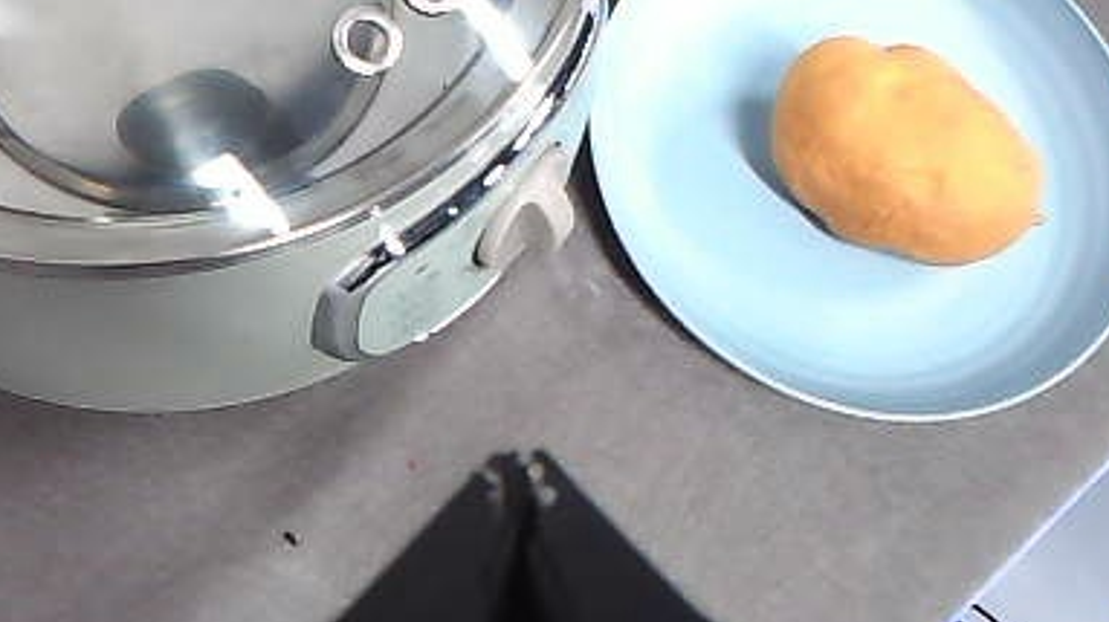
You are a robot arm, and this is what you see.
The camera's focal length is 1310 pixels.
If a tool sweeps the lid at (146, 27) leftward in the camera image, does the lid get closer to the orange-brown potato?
no
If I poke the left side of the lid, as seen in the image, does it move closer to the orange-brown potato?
yes
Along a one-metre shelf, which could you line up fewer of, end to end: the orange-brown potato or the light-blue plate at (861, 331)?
the light-blue plate
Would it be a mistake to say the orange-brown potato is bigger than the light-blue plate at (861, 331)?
yes
